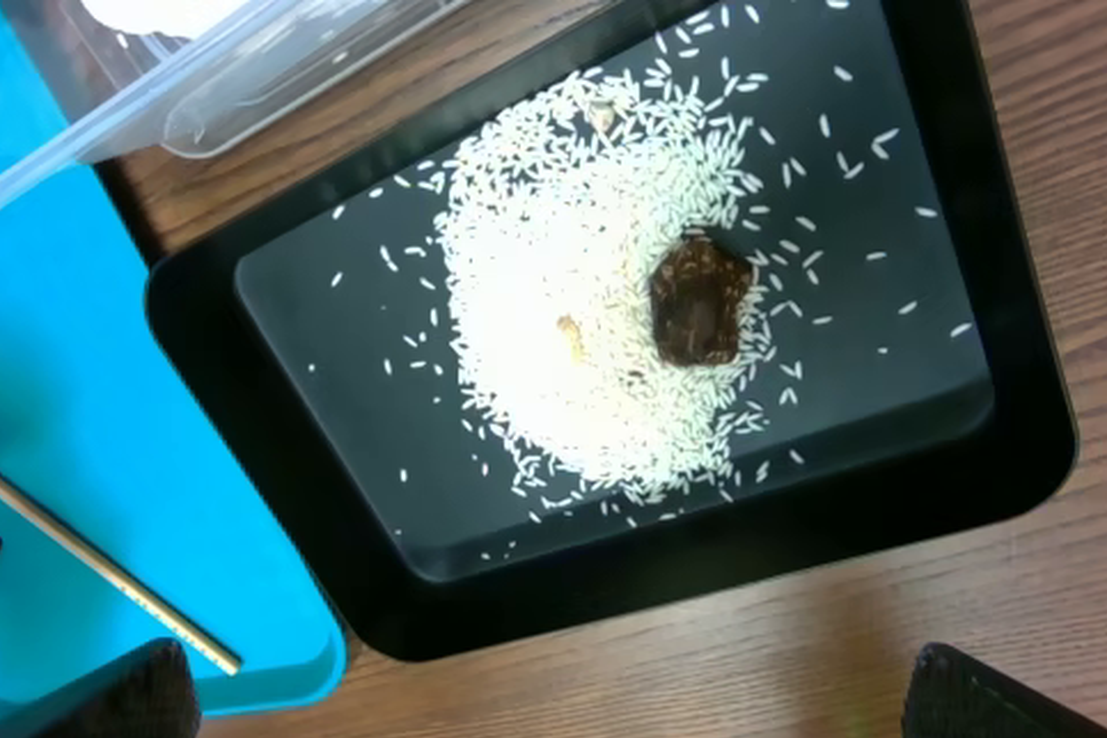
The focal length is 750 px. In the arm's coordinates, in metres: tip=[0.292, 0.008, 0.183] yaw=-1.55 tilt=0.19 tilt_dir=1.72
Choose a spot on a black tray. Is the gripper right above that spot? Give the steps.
Black tray: pixel (931, 436)
Spot straight below the gripper: (648, 283)
Gap right in the image ≈ 0.105 m
Gap up in the image ≈ -0.051 m
Image right, in the arm's axes = (cos(yaw), sin(yaw)) = (cos(-1.55), sin(-1.55)) = (0.021, -1.000)
Image up, in the arm's axes = (-sin(yaw), cos(yaw)) = (1.000, 0.021)
Move = gap right · image right + gap up · image up = 0.105 · (0.021, -1.000) + (-0.051) · (1.000, 0.021) = (-0.049, -0.106) m
New position = tip + move = (0.292, 0.008) + (-0.049, -0.106) = (0.243, -0.098) m
Length of the move = √((-0.049)² + (-0.106)²) = 0.117 m
Lined up (within 0.02 m)? 0.117 ≥ 0.02, so no
